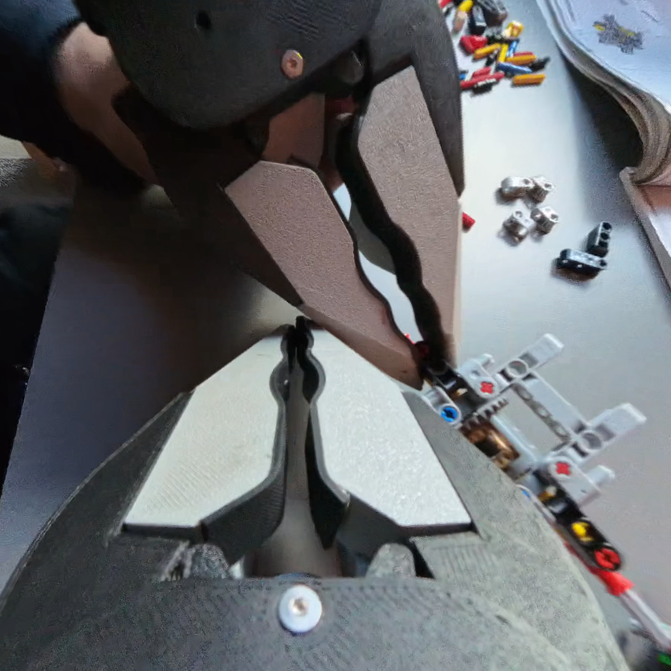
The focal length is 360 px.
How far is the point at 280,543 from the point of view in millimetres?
137

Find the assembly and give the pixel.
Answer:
(522,417)

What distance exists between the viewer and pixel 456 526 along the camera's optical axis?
65 millimetres

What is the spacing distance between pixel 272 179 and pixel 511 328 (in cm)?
14.8

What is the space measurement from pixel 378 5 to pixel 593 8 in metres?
0.360

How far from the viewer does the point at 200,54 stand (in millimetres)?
92

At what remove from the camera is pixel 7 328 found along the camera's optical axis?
7.84 inches

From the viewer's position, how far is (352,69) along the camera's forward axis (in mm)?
106

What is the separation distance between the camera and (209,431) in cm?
7.9

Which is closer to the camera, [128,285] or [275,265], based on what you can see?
[275,265]

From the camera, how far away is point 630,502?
0.557 feet

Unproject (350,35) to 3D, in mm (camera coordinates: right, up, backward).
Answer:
(3, 77, -101)

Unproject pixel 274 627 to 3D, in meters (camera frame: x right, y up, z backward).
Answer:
(-0.008, -0.039, -0.045)

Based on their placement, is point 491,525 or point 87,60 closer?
point 491,525

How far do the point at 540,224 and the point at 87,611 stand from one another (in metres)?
0.260

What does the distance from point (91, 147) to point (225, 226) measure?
12.7 centimetres

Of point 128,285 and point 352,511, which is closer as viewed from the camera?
point 352,511

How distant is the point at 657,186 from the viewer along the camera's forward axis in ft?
0.844
